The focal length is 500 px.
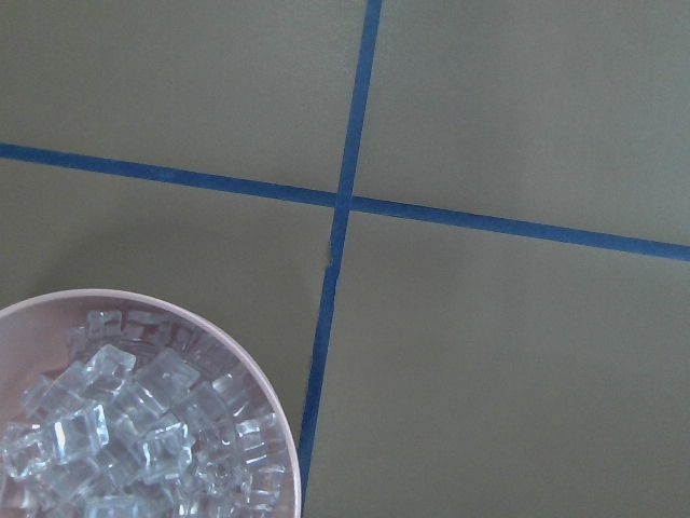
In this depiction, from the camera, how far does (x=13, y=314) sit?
0.243 m

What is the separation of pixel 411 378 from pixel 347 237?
0.104 meters

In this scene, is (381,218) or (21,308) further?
(381,218)

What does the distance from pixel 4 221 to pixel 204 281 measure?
0.141 m

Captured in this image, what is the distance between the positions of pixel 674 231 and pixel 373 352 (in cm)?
22.3

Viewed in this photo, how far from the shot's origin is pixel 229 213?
0.338 meters

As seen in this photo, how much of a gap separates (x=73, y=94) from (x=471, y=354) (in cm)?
32.3

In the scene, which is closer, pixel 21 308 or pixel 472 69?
pixel 21 308

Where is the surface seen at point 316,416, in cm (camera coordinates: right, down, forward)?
(-2.0, 10.6, 33.4)

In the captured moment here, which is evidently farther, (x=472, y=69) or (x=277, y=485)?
(x=472, y=69)

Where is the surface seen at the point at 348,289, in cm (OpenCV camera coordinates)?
(0.2, 2.2, 33.8)

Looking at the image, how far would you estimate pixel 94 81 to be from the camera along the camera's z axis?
0.340 metres

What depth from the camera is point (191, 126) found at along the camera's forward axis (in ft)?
1.114

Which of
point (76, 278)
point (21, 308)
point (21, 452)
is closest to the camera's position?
point (21, 308)

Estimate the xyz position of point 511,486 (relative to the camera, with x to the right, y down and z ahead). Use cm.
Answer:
(11.1, 15.4, 33.5)

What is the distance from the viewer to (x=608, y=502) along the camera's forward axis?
13.22 inches

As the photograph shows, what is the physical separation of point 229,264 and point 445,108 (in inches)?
7.19

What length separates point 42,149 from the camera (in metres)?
0.338

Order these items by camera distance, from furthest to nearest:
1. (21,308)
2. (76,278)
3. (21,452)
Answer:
1. (76,278)
2. (21,452)
3. (21,308)

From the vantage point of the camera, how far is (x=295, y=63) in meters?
0.342

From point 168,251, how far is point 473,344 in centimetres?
21.6

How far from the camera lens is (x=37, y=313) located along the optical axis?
10.00 inches

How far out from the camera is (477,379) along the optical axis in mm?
337
